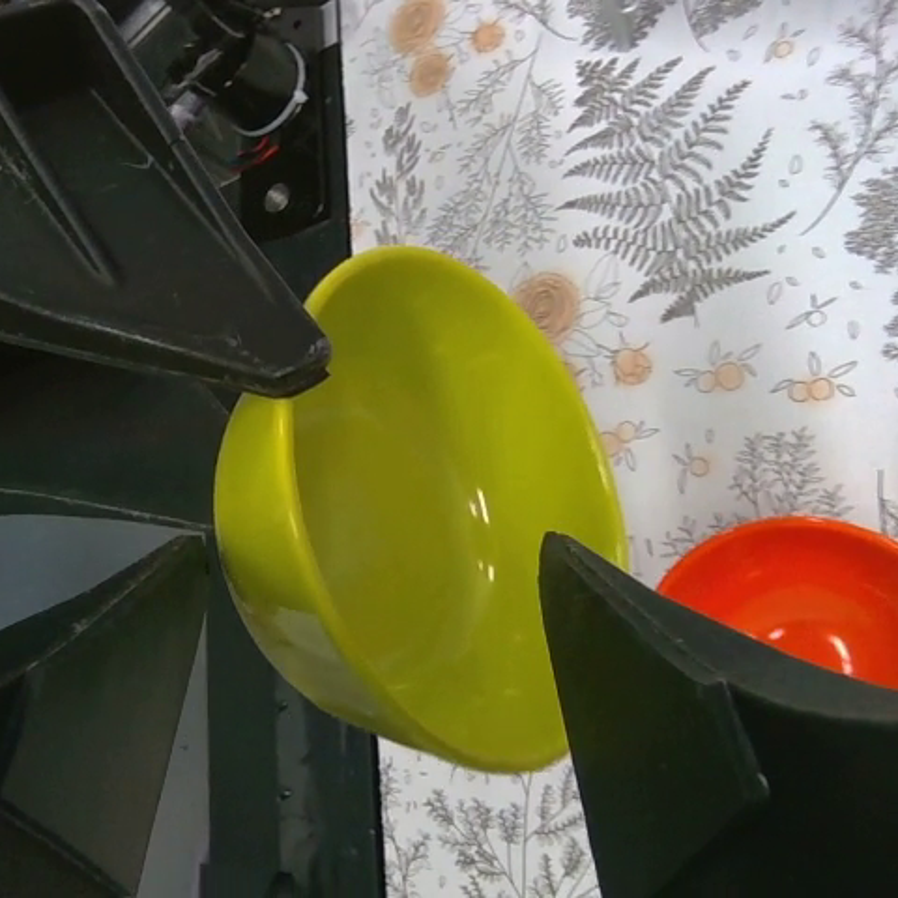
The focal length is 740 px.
The lateral shift required before the jaws line up with the red-orange bowl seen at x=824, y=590 is 17.1 centimeters right.
The approach-axis offset between the TCP and the red-orange bowl is 5.9 centimeters.
